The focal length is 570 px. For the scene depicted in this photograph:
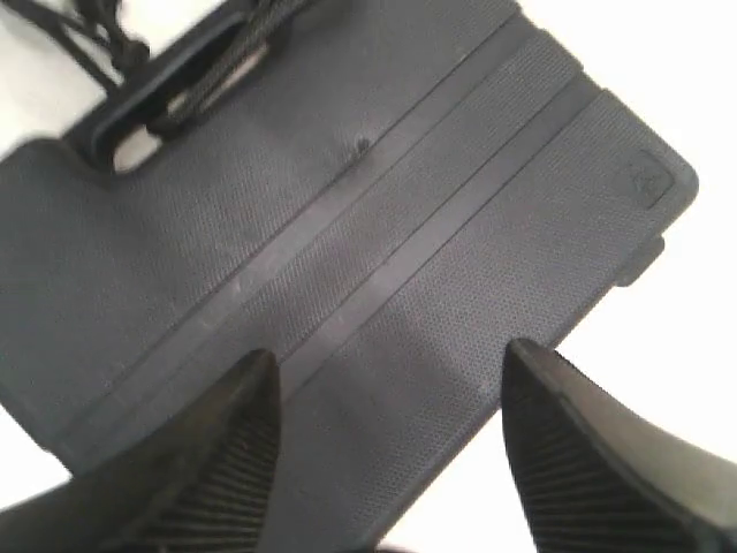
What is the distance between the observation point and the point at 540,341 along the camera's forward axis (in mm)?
224

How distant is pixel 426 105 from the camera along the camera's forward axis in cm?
23.8

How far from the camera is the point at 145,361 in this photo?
0.220 meters

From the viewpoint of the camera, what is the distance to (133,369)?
0.720ft

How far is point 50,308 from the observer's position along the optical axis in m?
0.223

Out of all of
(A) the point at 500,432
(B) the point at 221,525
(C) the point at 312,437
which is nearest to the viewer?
(B) the point at 221,525

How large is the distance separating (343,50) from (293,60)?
0.072 ft

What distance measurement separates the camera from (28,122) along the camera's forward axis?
0.941ft

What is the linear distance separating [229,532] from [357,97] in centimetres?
18.9

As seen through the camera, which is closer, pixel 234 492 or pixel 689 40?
pixel 234 492

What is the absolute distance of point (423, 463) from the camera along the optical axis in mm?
216

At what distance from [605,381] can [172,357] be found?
203 millimetres

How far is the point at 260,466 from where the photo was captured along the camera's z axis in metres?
0.103

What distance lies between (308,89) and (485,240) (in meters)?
0.097

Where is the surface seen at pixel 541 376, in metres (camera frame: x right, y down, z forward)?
(0.030, 0.021, 0.097)

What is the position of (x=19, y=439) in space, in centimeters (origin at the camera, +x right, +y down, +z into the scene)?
(-16.0, 8.6, 26.3)

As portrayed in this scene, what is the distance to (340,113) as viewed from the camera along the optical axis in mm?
238

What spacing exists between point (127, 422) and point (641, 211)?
218 mm

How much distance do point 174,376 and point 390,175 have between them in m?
0.116

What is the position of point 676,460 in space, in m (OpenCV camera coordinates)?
(0.038, 0.025, 0.070)

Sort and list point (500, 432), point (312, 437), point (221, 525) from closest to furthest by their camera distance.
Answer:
point (221, 525)
point (312, 437)
point (500, 432)

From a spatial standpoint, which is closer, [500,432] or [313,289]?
[313,289]
